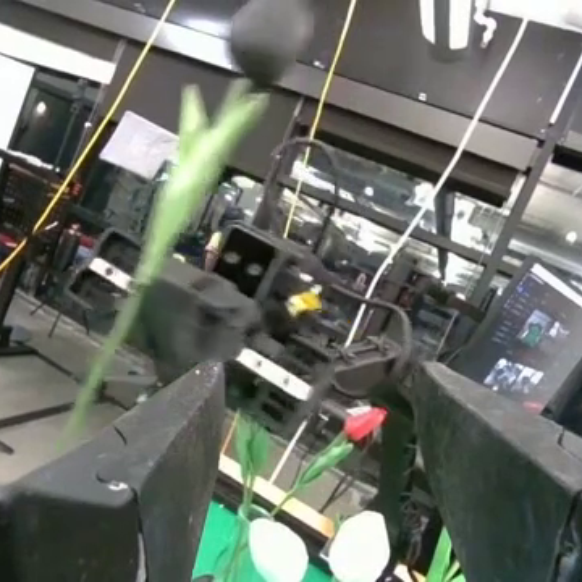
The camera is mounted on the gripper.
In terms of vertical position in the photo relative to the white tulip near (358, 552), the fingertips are further up.
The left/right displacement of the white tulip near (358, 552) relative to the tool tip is 4 cm to the right.
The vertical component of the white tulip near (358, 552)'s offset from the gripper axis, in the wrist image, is 19 cm down.
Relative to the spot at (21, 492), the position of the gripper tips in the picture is higher.
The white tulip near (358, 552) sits 30 cm from the camera.
